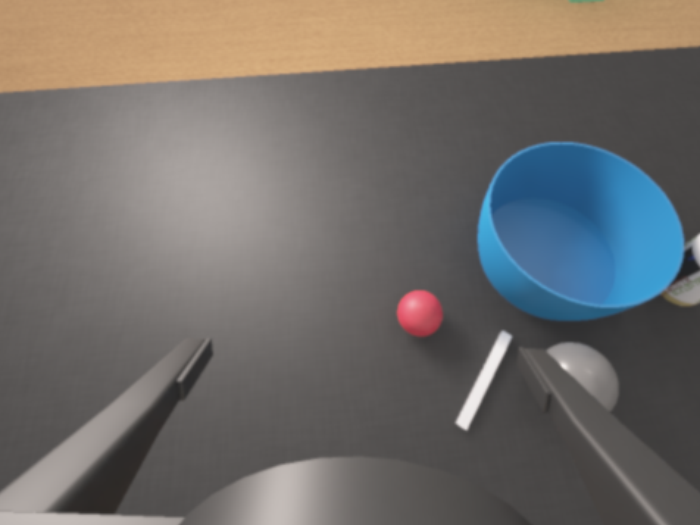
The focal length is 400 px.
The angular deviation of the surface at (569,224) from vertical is 90°.
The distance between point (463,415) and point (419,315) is 96 millimetres.
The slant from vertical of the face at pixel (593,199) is 13°.
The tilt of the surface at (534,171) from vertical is 8°.
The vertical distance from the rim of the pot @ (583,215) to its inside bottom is 83 millimetres.
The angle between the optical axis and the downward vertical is 24°.
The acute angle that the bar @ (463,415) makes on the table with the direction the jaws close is 58°.
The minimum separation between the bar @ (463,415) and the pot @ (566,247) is 30 millimetres.
